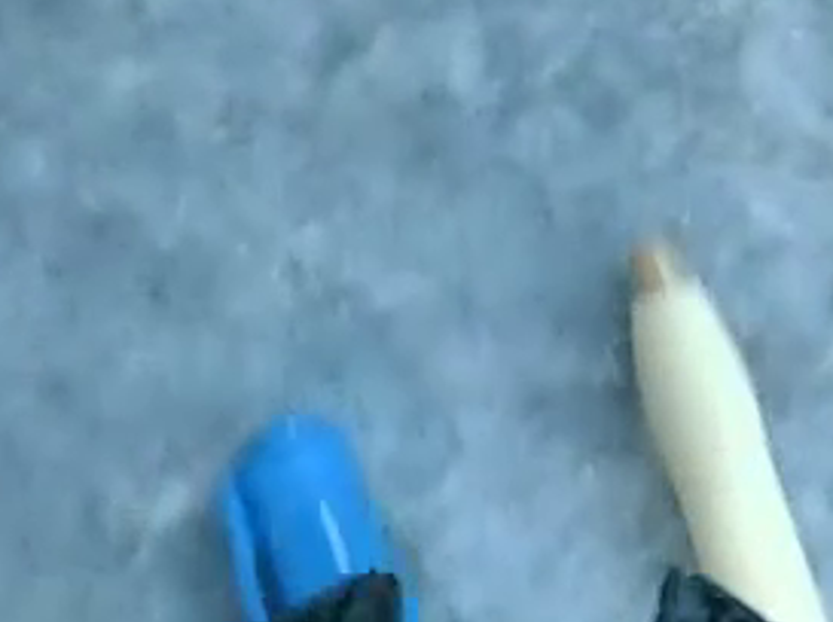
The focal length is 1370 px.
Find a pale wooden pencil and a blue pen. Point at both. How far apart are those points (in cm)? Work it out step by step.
Pale wooden pencil: at (718, 440), depth: about 14.1 cm
Blue pen: at (321, 553), depth: about 13.9 cm
Offset in the image plane: about 4.2 cm
Depth offset = 14.1 - 13.9 = 0.2 cm
Total distance = sqrt(offset in the image plane^2 + depth offset^2) = sqrt(4.2^2 + 0.2^2) = 4.2 cm
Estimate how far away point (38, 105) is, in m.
0.144
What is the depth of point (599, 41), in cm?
14.3
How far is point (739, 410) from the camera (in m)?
0.142
